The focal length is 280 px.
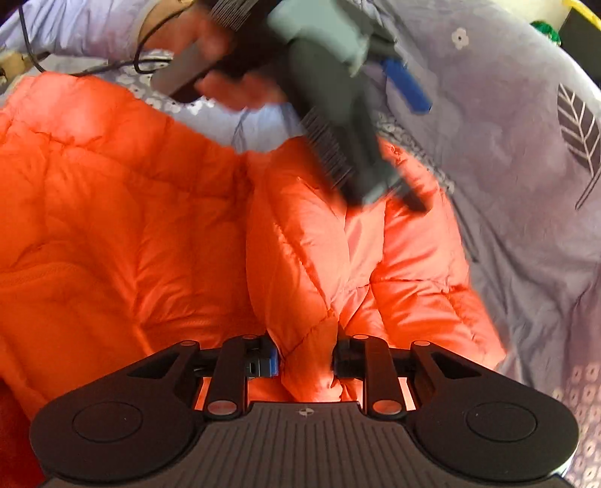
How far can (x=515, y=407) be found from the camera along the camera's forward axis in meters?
0.05

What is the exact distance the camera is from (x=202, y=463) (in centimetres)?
3.9

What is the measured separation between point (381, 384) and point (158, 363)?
6.6 centimetres

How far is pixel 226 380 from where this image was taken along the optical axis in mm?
68

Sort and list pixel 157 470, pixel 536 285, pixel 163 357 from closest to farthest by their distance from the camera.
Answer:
pixel 157 470, pixel 163 357, pixel 536 285

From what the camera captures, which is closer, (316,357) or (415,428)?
(415,428)

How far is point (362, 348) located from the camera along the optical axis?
0.10 meters

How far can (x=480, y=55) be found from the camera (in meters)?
0.20

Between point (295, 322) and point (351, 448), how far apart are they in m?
0.06

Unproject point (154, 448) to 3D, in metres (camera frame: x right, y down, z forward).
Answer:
(-0.030, 0.037, 0.039)

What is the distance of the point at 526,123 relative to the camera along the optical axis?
192mm

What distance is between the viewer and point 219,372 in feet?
0.23

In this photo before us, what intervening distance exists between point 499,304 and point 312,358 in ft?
0.96

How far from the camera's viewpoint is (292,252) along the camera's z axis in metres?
0.12

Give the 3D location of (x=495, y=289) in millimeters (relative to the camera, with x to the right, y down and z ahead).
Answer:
(225, 39, 285)

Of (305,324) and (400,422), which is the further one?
(305,324)

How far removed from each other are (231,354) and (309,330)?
32 mm

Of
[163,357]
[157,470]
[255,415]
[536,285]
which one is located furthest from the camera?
[536,285]

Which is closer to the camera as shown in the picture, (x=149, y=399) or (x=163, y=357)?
(x=149, y=399)

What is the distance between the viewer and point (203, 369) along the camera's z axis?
8.5 centimetres

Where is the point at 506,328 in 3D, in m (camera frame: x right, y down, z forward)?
(0.235, 0.084, 0.267)

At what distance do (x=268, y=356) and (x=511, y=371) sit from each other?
29.9cm

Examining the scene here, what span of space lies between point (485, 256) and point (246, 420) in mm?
326
